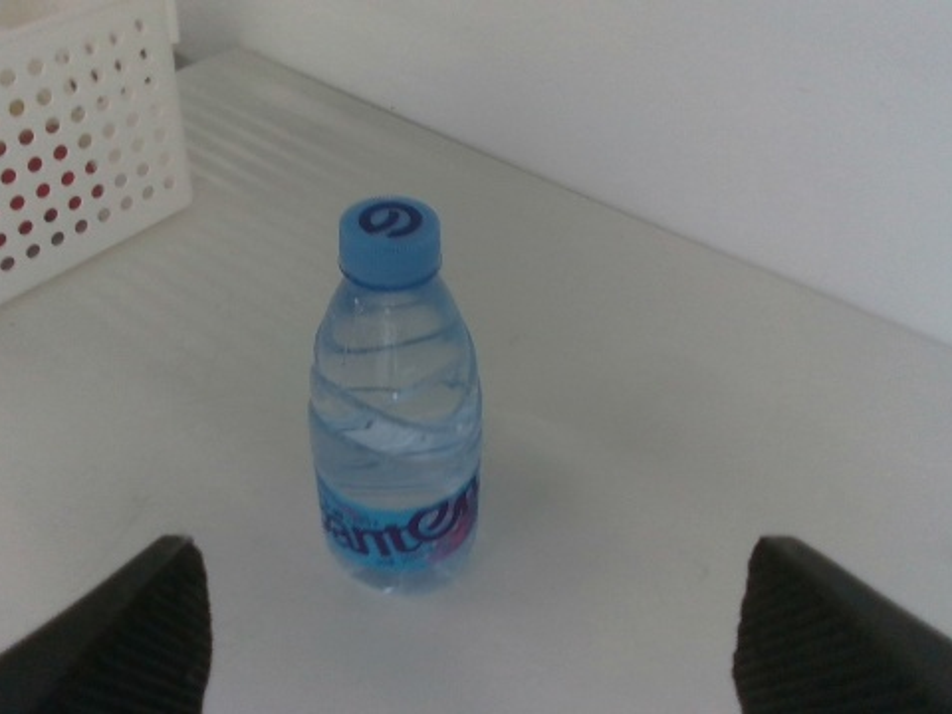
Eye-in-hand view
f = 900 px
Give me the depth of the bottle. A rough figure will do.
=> 285 mm
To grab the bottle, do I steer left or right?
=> left
